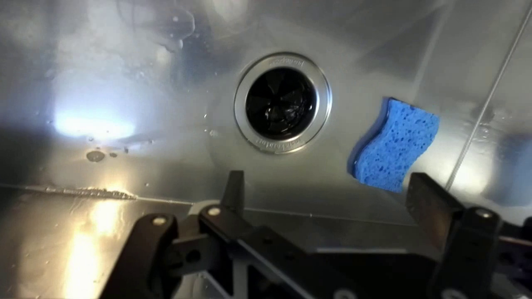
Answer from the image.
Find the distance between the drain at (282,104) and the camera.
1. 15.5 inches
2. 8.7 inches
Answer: 1
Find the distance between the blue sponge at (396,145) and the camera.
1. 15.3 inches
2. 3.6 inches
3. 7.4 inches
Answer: 1
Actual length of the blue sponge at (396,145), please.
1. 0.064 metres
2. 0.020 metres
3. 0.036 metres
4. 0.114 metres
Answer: 4
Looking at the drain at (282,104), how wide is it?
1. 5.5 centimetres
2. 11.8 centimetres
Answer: 2
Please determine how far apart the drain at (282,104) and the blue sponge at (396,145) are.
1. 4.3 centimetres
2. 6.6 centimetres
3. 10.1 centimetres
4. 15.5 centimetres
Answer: 4
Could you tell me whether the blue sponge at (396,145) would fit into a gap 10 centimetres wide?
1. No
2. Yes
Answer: 2
